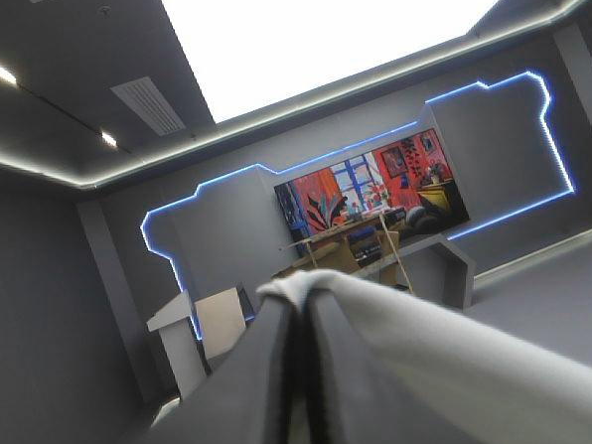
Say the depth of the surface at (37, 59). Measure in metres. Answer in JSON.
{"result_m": 2.71}
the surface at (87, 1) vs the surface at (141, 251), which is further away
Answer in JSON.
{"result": "surface at (141, 251)"}
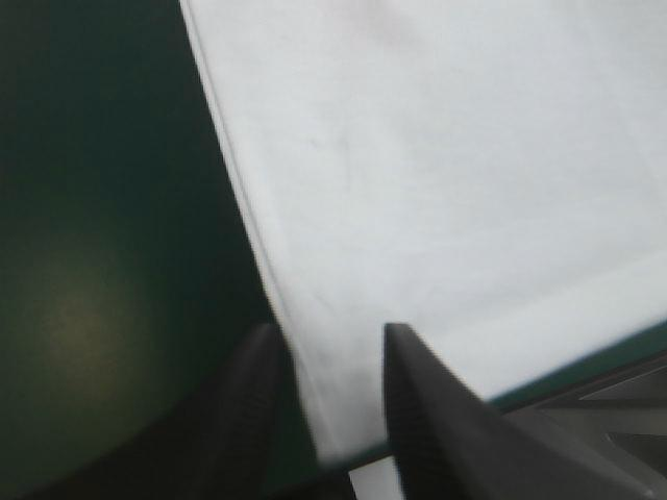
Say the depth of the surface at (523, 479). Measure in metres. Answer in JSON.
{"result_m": 0.06}
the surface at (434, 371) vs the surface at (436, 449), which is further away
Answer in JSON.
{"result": "surface at (434, 371)"}
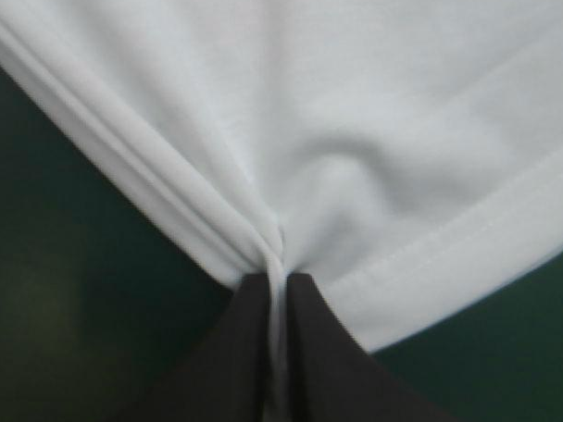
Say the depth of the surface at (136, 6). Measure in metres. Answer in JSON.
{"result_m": 0.10}
